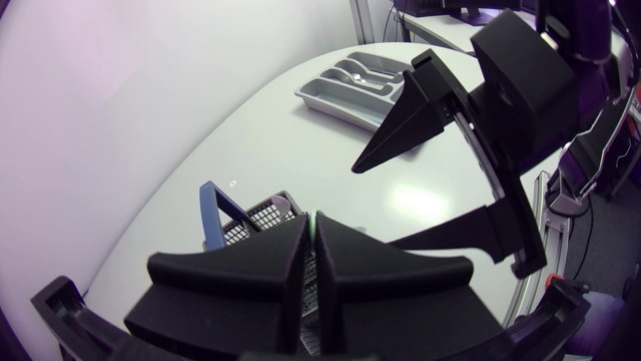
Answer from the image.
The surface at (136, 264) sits 0.435 m from the camera.
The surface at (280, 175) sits 0.493 m from the camera.
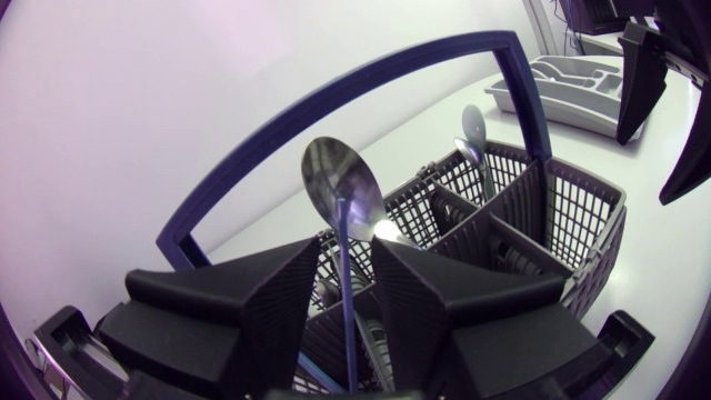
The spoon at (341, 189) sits 0.123 m from the camera.
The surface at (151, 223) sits 0.545 m from the camera.
